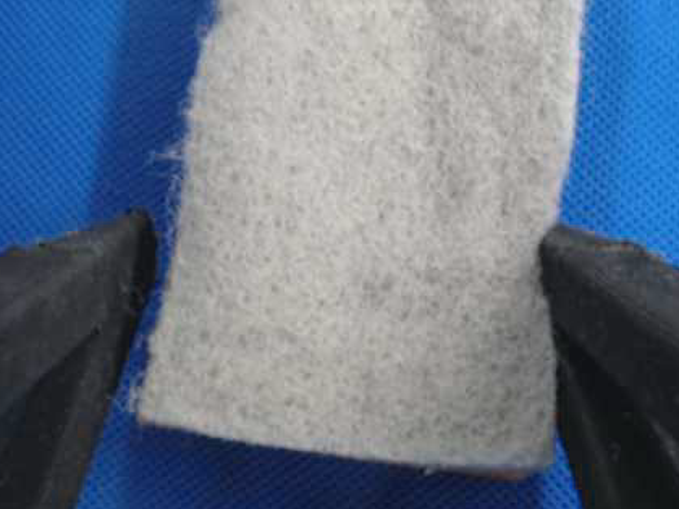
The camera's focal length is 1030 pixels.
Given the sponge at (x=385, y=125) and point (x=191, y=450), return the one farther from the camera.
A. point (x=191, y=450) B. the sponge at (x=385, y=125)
A.
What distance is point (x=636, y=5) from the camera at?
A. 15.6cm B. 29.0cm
A.
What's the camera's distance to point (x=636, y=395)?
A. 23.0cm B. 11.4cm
B.
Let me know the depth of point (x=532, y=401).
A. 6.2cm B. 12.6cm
B.
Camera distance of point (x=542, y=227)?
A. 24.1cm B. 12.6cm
B.
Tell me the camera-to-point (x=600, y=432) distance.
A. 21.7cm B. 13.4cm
B.
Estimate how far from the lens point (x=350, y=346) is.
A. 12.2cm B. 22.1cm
A.
